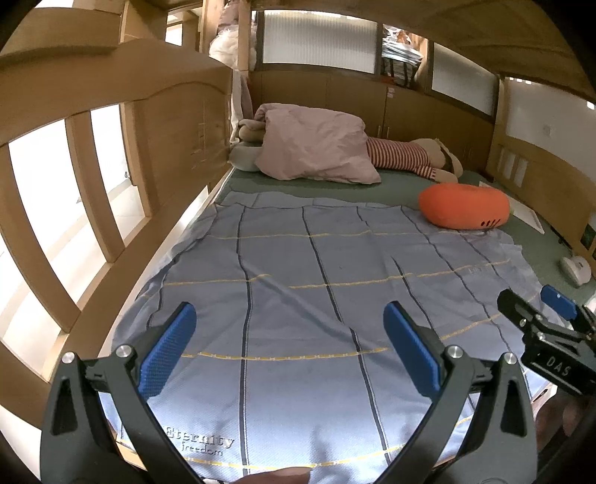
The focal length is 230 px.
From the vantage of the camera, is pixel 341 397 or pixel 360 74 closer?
pixel 341 397

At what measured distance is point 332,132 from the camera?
0.879 metres

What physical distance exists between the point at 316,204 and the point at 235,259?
0.319 metres

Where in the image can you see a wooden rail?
[93, 123]

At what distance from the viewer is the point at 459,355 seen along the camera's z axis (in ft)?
0.191

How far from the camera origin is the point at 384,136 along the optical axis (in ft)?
4.144

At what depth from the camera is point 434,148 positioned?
3.293 ft

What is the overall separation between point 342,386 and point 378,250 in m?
0.327

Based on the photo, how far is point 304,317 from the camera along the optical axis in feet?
1.139

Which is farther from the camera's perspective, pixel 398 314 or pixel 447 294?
pixel 447 294

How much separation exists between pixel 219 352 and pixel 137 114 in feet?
1.346

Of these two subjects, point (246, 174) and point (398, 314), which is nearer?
point (398, 314)

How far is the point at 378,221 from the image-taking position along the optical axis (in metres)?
0.604

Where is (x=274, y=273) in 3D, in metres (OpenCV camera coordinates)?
(-0.026, 0.062, 0.430)

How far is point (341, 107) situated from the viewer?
1.181m

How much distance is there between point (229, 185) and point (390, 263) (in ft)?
1.909

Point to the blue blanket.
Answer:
(298, 298)

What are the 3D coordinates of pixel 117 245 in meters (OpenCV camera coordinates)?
(-0.271, 0.009, 0.288)

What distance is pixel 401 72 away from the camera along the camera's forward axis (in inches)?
44.55
